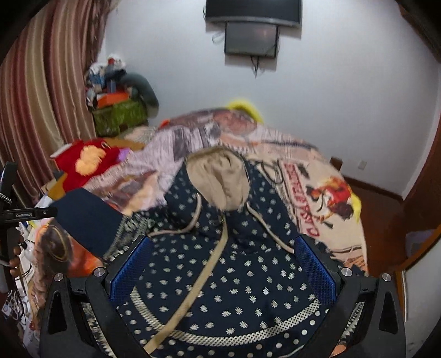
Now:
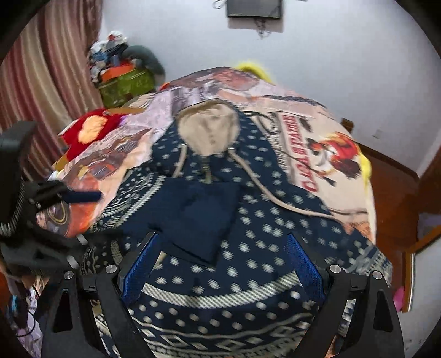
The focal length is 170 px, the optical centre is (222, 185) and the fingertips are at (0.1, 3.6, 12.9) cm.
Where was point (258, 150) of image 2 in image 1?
[269, 203]
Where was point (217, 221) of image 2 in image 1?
[241, 269]
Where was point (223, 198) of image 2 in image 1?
[244, 249]
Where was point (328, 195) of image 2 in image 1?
[328, 238]
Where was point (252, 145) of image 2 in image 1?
[263, 198]
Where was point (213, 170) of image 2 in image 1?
[232, 223]
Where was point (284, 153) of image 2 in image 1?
[289, 203]
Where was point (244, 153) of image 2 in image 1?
[257, 206]
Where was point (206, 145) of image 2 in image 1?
[221, 197]
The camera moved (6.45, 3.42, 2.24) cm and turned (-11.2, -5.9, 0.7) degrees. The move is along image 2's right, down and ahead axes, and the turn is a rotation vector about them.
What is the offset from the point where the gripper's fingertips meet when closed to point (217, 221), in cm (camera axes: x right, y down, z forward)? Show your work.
In image 1: (241, 269)
Lens distortion: small
Without the rotation = (241, 269) rotated by (11.2, 5.9, -0.7) degrees = (258, 232)
Disparity in x = 258 - 217 = 41 px
Pixels from centre = 258 - 222 = 36 px
Depth = (focal length × move right - pixels from centre × move ahead) / disparity = (170 × 6.45 - 36 × 2.24) / 41 = (1096.5 - 80.64) / 41 = 1015.86 / 41 = 24.8 cm
Right of the camera = (x - centre x) × depth / focal length = (217 - 222) × 24.8 / 170 = -0.7 cm
Down from the camera = (y - centre y) × depth / focal length = (221 - 185) × 24.8 / 170 = 5.3 cm
From the fingertips = (right, down, depth) - fingertips = (-0.7, 5.3, 24.8) - (0.1, 3.6, 12.9) = (-0.8, 1.7, 11.9) cm
Would closing now pinch that exact spot? no
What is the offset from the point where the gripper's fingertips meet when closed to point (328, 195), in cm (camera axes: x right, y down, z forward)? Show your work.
In image 1: (328, 238)
Lens distortion: too large to triangulate
Estimated depth ≈ 27.8 cm
Right of the camera ≈ 20.2 cm
Down from the camera ≈ 1.9 cm
From the fingertips = (right, down, depth) - fingertips = (20.2, 1.9, 27.8) - (0.1, 3.6, 12.9) = (20.1, -1.7, 14.9) cm
Would closing now pinch that exact spot? no
